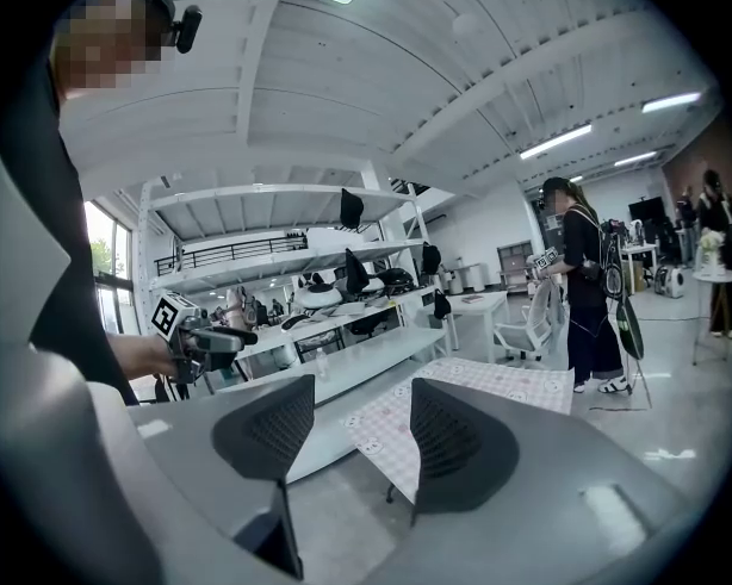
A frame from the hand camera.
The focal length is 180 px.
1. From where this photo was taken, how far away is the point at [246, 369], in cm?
174.1 cm
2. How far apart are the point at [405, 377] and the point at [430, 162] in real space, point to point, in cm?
314.1 cm
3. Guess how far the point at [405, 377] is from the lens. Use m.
1.681 m
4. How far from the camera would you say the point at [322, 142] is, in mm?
1598 mm
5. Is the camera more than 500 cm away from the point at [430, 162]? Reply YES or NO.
NO
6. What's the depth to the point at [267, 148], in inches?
51.3 in
